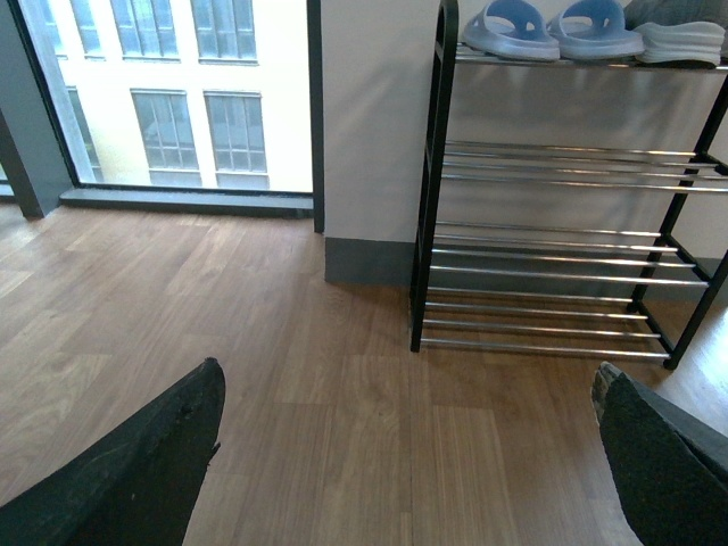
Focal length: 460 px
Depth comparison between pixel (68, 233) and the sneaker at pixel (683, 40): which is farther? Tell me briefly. Pixel (68, 233) is deeper.
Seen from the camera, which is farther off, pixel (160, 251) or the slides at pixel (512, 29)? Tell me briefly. Pixel (160, 251) is the more distant one.
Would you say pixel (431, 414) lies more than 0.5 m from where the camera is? Yes.
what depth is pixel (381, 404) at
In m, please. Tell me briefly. The depth is 0.744 m.
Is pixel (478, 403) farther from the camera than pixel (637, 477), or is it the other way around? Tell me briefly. Pixel (478, 403) is further.
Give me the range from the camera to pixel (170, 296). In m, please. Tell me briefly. Maybe 1.009 m.
